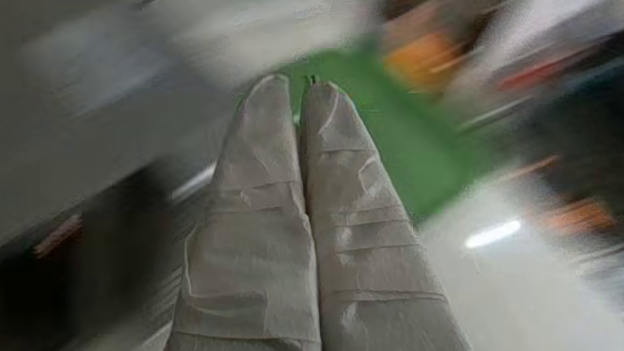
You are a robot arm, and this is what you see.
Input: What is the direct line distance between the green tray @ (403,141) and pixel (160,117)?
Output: The distance is about 49.9 cm.
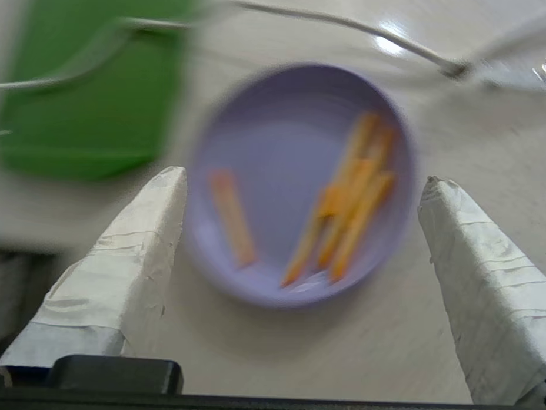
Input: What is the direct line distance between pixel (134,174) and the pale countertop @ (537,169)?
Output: The distance is about 34.2 cm.
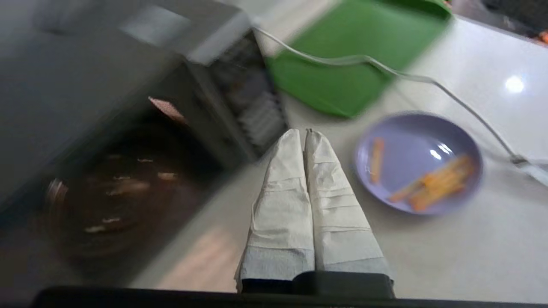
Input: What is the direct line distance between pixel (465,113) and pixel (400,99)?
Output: The distance is about 11.4 cm.
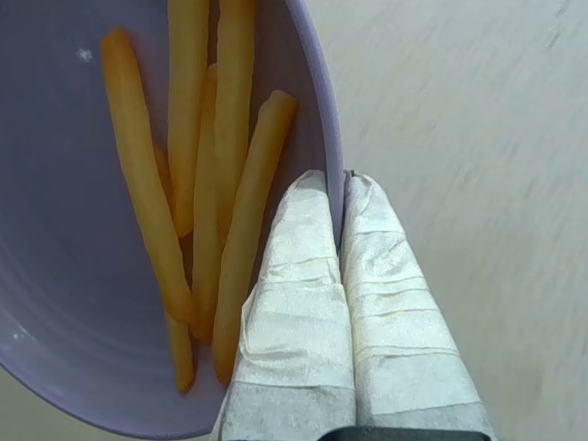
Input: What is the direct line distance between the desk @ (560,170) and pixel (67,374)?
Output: The distance is about 23.8 cm.
